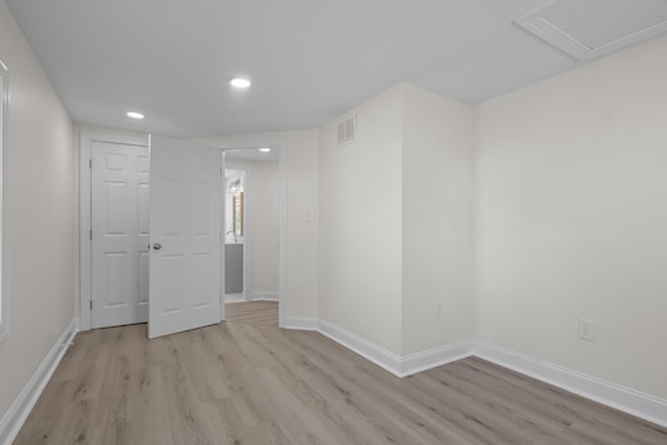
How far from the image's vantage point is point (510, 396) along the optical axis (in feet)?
7.19

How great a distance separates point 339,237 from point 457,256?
1111mm

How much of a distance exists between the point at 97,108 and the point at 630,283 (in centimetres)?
442

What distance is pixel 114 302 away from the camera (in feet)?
12.3

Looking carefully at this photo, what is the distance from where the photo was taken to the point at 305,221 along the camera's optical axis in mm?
3800

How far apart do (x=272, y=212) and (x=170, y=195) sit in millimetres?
2037

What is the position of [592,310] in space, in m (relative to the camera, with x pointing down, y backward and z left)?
(0.60, -2.22, -1.75)

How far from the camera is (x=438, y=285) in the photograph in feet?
9.11

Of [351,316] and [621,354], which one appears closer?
[621,354]

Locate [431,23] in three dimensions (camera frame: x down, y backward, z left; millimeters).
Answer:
(-1095, -1898, -545)

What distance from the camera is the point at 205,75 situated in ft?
8.23

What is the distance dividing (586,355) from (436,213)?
1.41 metres

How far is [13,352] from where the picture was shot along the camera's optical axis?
1.84 m

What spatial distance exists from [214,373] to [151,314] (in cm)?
123

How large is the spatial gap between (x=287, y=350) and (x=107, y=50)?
261 centimetres

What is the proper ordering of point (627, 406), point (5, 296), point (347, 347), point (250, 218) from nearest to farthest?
point (5, 296) < point (627, 406) < point (347, 347) < point (250, 218)

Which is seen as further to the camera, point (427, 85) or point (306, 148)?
point (306, 148)

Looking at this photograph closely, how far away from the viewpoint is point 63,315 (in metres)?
3.11

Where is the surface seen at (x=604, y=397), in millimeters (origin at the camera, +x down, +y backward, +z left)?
(1142, -2117, -1761)

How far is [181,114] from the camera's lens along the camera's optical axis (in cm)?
328

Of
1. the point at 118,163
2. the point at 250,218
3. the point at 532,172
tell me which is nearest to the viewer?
the point at 532,172

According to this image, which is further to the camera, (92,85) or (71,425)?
(92,85)

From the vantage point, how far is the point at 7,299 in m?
1.72
